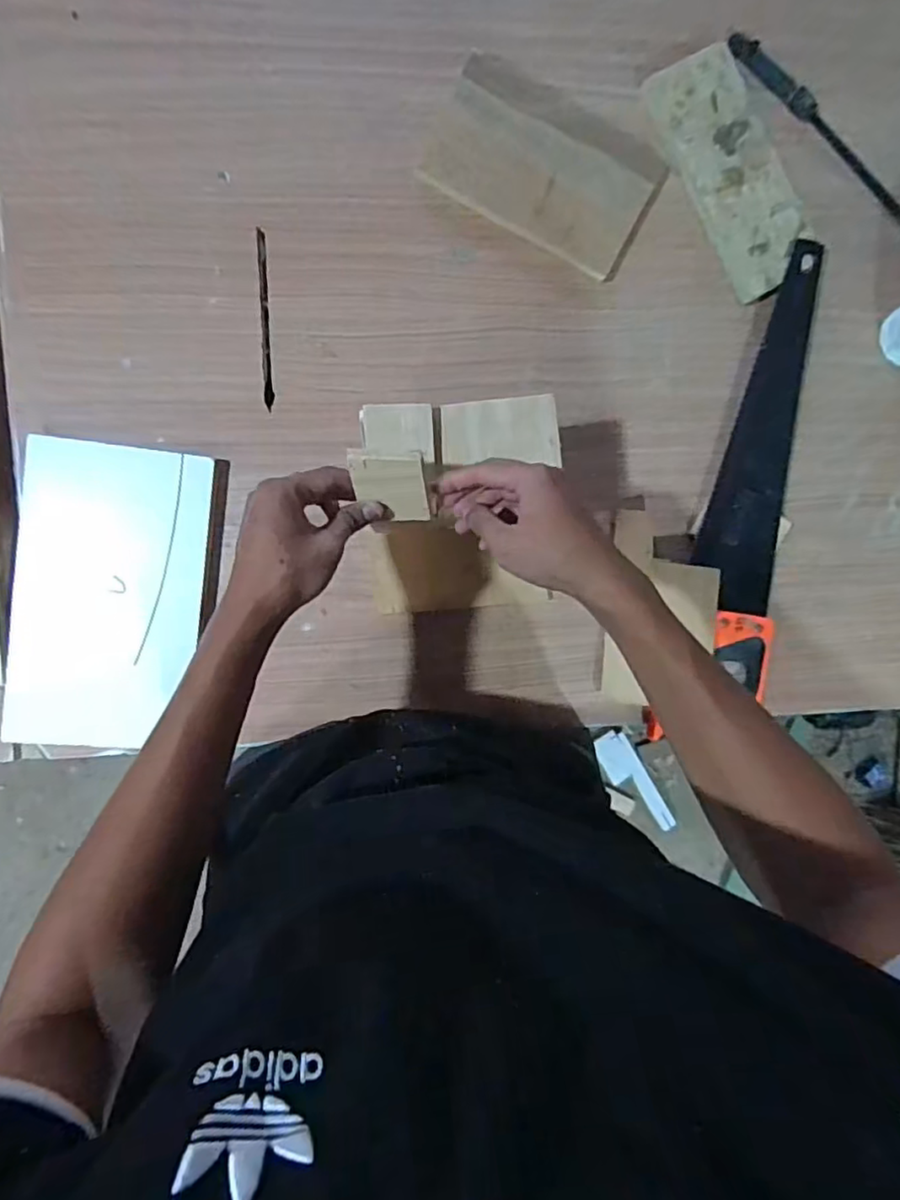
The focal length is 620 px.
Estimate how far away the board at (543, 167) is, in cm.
61.4
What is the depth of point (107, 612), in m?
0.592
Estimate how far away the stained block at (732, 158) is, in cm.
63.2
